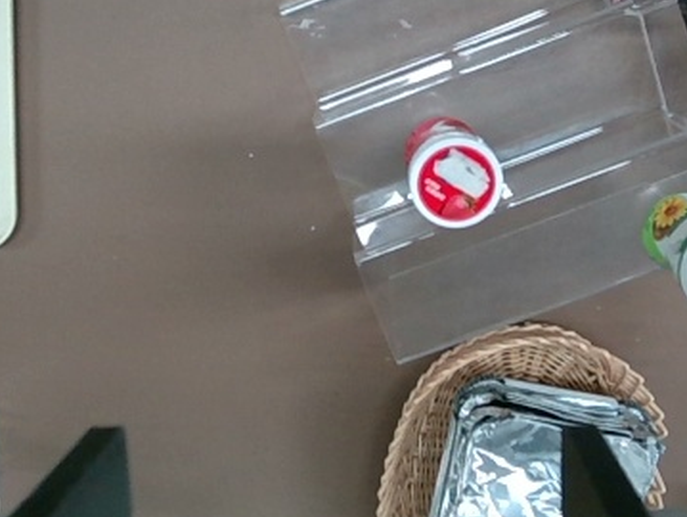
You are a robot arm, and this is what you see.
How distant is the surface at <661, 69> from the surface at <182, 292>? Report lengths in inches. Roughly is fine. Around 16 in, point to point.
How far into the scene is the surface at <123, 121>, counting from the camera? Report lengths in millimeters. Approximately 590 mm.
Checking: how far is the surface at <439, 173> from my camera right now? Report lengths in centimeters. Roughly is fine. Close to 41 cm.
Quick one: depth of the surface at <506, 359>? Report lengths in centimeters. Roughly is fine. About 62 cm from the camera.
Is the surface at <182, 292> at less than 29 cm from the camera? no
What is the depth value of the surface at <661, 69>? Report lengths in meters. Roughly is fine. It's about 0.55 m away.
